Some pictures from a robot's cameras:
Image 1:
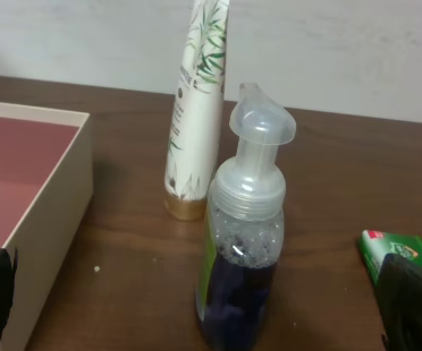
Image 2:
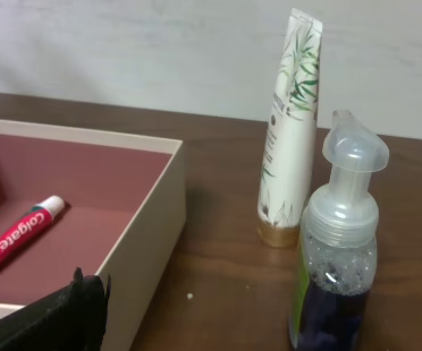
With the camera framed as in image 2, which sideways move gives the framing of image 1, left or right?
Right.
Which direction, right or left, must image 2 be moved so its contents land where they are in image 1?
Left.
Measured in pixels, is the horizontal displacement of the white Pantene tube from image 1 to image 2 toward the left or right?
Right.
